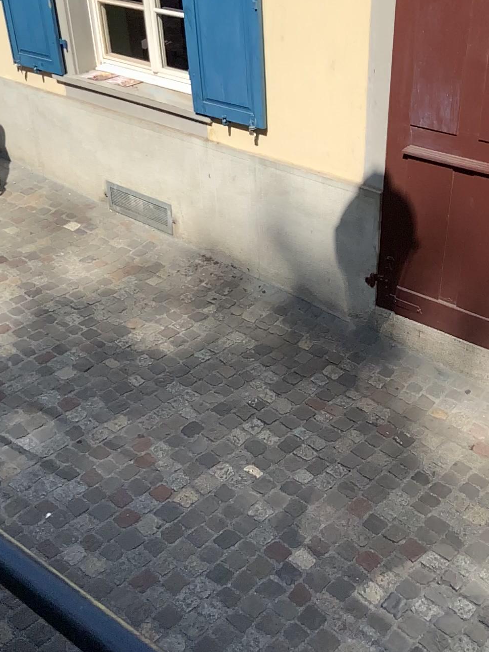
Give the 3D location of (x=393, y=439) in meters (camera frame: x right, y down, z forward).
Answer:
(0.75, 0.57, 3.98)

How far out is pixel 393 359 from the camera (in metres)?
4.49

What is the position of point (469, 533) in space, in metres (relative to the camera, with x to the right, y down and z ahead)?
(0.98, 0.91, 3.47)

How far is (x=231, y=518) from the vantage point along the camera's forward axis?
11.7 ft

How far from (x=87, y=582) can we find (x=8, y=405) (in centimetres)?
130

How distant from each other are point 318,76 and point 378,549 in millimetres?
2367

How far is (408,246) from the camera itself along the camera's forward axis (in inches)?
167

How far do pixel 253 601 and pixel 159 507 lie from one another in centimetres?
66

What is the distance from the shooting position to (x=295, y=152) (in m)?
4.48

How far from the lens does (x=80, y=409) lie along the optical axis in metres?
4.17

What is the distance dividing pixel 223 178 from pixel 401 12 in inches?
65.1

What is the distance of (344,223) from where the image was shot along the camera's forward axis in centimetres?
444

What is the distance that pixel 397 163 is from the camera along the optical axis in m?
4.03

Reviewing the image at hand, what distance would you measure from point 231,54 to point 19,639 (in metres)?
3.10

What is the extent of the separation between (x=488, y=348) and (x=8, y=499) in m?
2.46

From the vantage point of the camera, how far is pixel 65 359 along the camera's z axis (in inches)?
177

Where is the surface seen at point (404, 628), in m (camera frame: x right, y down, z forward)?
(0.62, 1.17, 3.08)

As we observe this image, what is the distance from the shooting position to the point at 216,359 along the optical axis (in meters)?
4.51
